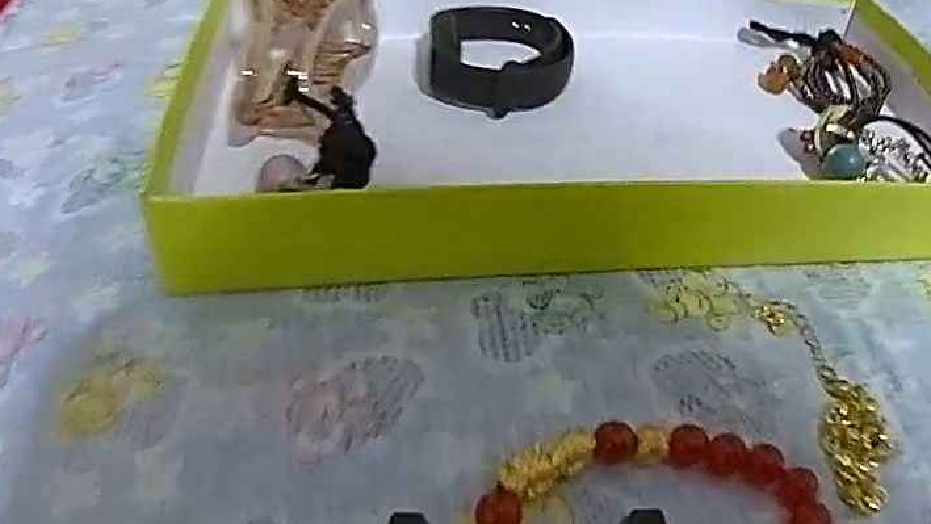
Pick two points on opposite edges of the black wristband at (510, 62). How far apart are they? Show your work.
Real size ≈ 5.0 cm
Opposite edges: (428, 57), (571, 67)
Size in the image = √((571 − 428)² + (67 − 57)²) = 143 px
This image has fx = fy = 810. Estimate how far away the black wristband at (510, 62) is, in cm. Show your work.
Distance = focal length × real size / size in the image = 810 × 5.0 / 143 = 28.3 cm
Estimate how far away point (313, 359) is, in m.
0.197
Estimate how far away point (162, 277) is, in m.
0.202
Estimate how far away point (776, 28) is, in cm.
33.2
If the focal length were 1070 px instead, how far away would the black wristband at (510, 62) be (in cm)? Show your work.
Distance = focal length × real size / size in the image = 1070 × 5.0 / 143 = 37.4 cm
